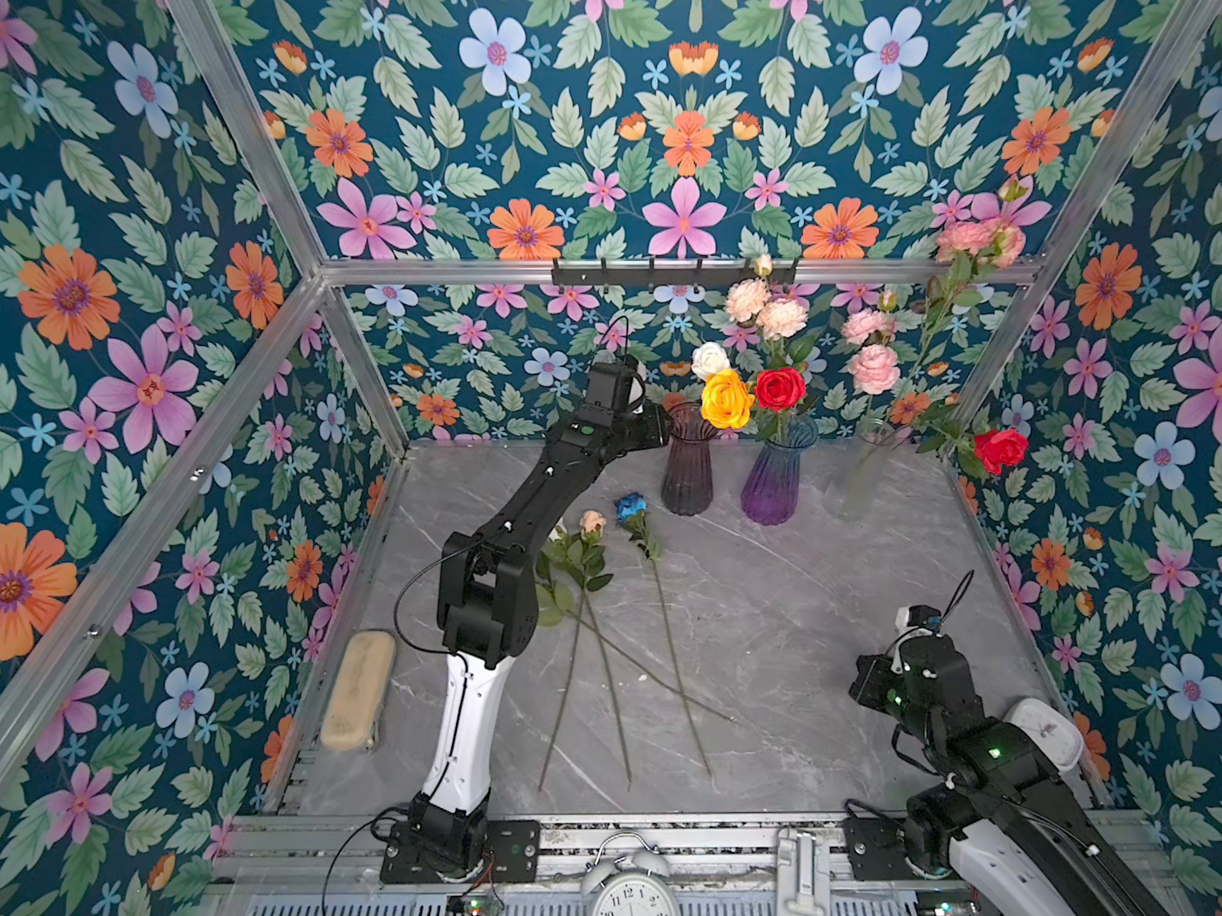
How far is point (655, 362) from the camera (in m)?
1.101
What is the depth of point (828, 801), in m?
0.794
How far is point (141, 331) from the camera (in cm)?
64.1
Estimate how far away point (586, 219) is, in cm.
89.0
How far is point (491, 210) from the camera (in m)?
0.876
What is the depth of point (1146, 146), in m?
0.775
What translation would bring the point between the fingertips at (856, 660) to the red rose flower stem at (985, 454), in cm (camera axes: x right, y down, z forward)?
12.0, -28.9, -11.1
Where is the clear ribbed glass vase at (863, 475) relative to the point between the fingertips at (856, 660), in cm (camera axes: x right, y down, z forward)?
8.7, -27.3, 20.1
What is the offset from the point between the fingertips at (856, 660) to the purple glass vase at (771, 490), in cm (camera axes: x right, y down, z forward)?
-8.0, -24.8, 19.4
